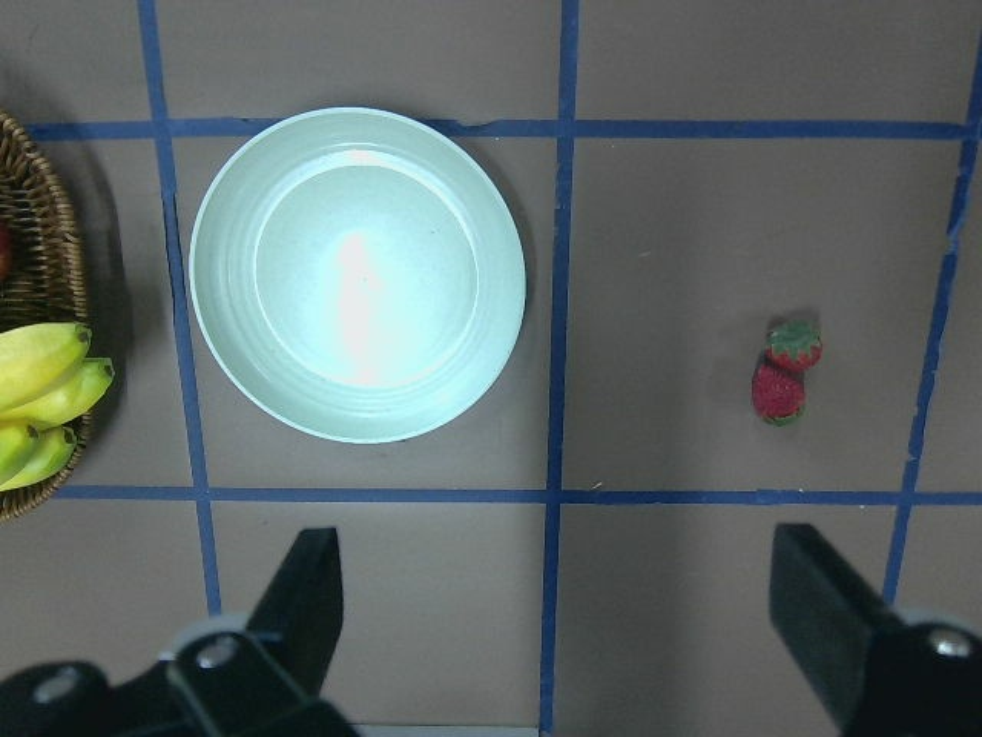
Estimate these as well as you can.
Robot, is the strawberry @ <792, 349> under 62 cm from your finger tips?
(A) No
(B) Yes
Answer: B
Estimate the gripper-frame move that brings the fingertips to the plate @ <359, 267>.
(A) right by 11 cm, down by 4 cm and forward by 29 cm
(B) left by 11 cm, down by 4 cm and forward by 29 cm
(C) right by 11 cm, up by 4 cm and forward by 29 cm
(D) left by 11 cm, up by 4 cm and forward by 29 cm
Answer: D
